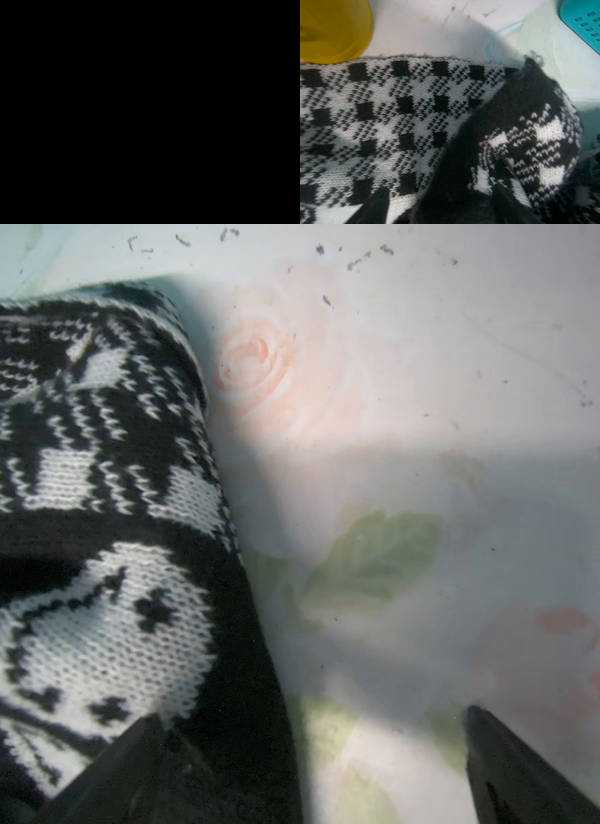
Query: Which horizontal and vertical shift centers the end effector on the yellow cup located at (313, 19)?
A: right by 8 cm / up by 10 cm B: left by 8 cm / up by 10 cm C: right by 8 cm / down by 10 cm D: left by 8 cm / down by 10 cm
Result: B: left by 8 cm / up by 10 cm
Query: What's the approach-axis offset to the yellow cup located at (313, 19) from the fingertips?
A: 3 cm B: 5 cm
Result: A: 3 cm
